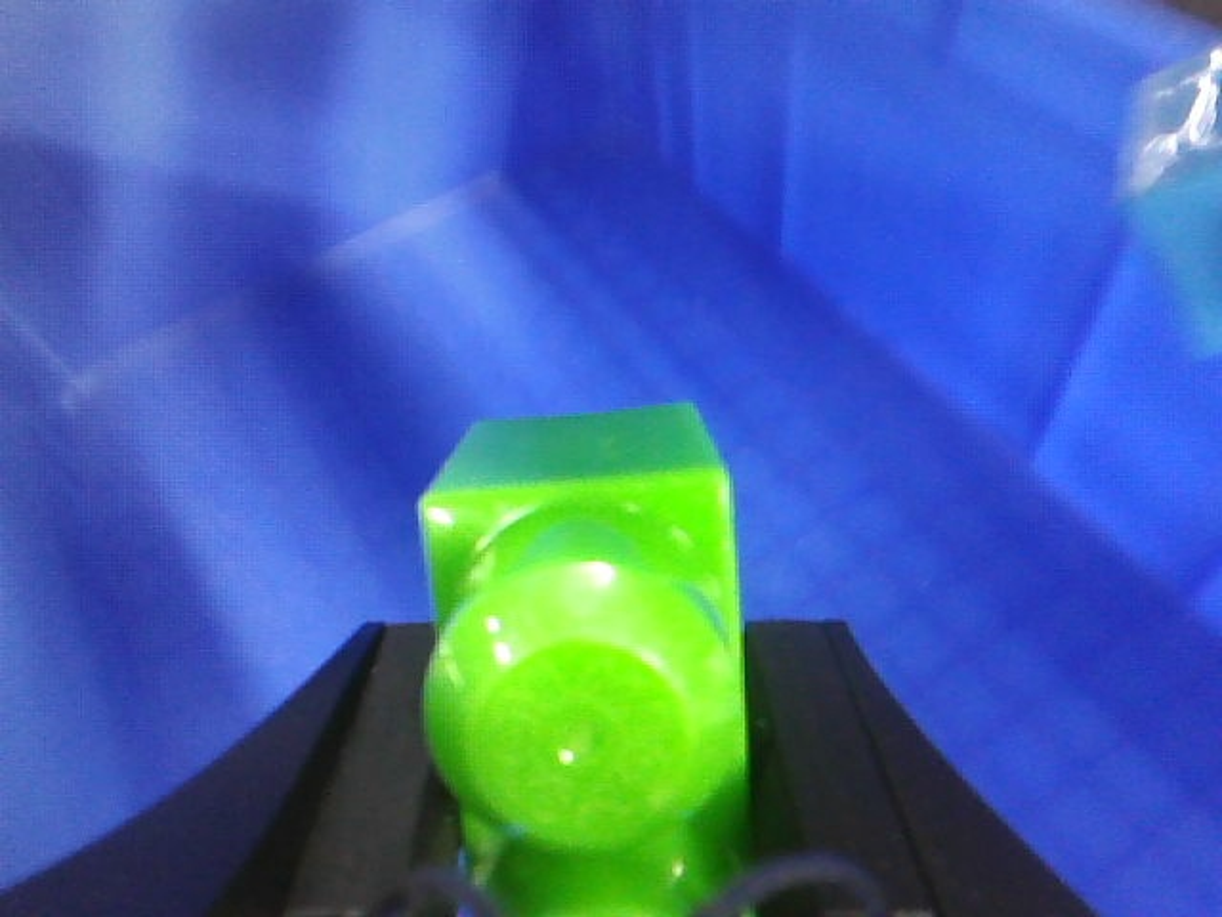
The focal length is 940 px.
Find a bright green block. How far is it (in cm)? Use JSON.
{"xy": [587, 721], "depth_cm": 8.4}
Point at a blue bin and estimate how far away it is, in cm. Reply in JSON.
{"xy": [312, 237], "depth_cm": 44.1}
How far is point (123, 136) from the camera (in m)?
0.364
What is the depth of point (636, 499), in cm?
9.7
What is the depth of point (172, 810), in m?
0.076
